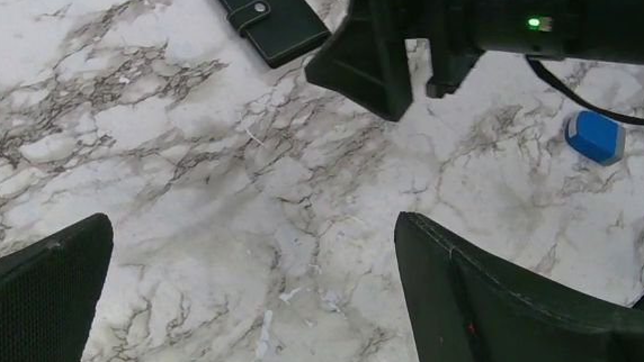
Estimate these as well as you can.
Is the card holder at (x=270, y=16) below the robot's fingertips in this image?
No
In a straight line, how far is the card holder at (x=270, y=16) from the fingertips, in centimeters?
About 34.3 centimeters
